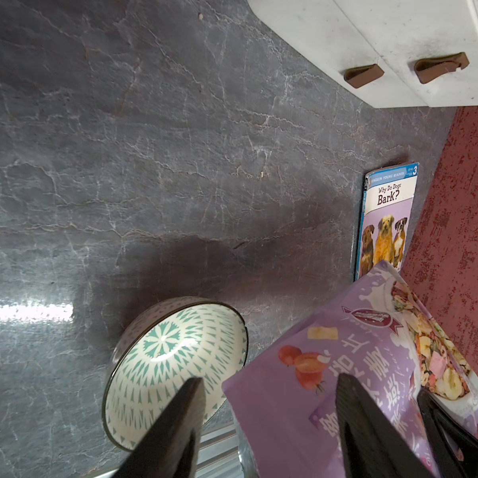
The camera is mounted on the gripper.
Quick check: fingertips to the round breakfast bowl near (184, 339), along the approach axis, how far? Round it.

About 0.13 m

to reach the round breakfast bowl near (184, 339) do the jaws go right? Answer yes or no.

No

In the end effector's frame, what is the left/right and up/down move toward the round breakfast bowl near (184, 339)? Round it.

Left 0.08 m; down 0.11 m

